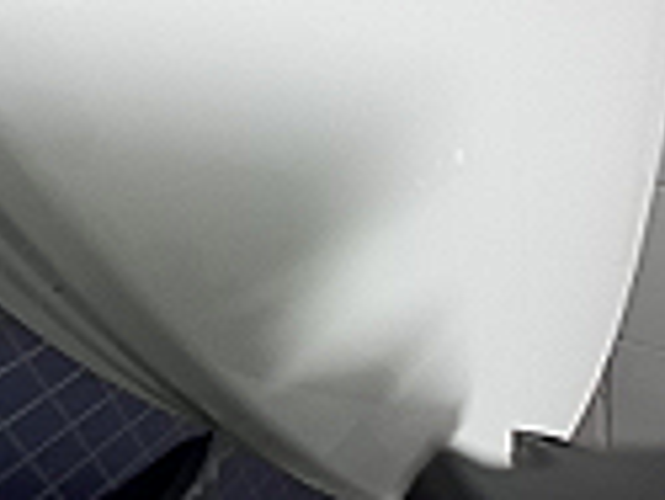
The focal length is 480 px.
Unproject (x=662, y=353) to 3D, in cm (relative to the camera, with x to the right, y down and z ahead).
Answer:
(28.9, 9.2, 45.2)

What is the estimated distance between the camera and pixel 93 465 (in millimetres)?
547

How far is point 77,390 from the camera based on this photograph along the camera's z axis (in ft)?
1.718

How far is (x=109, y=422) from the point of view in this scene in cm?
55.8

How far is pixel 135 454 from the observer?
588 mm

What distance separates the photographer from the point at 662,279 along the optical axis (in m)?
0.420

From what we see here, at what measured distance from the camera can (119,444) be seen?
0.570 metres

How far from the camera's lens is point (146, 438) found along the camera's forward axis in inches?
23.58

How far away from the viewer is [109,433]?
55.9 centimetres

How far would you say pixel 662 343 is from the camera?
17.61 inches
